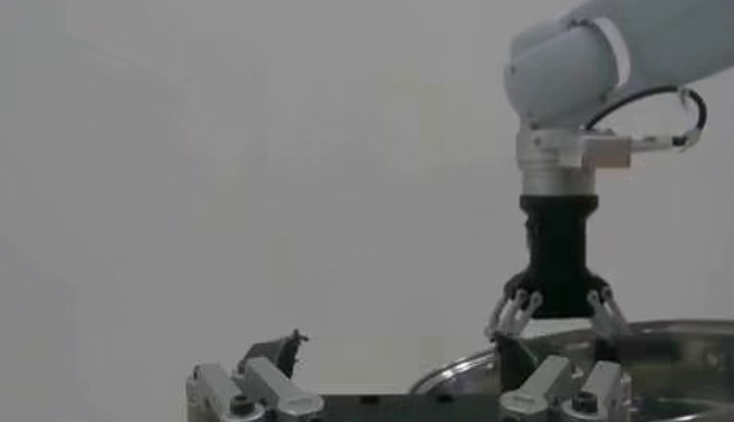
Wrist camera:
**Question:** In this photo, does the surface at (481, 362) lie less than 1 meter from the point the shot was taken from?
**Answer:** Yes

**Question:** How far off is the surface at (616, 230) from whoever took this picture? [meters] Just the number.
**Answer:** 0.780

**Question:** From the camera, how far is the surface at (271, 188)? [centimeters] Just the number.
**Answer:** 68.7

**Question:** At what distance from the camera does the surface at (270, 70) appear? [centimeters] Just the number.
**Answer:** 69.4

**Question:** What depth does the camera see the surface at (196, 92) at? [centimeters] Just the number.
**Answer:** 67.5

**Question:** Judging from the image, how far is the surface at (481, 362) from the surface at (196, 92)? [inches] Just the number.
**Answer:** 19.0

